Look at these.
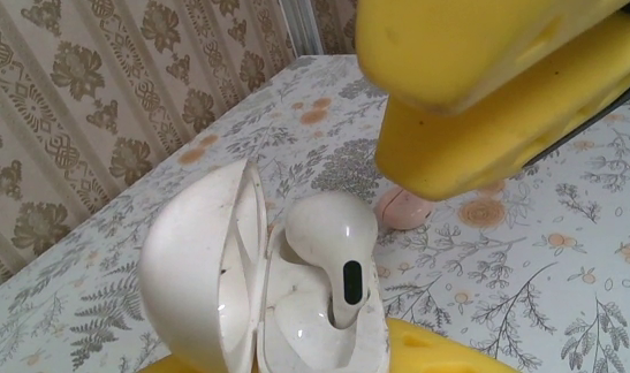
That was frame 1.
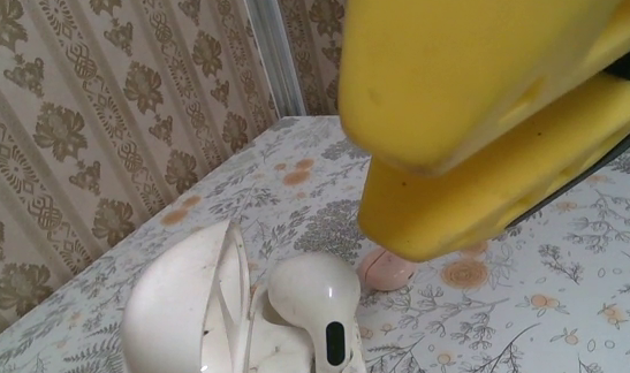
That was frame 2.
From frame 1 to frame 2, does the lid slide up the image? No.
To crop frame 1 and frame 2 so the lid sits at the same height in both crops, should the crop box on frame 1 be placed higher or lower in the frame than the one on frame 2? Higher.
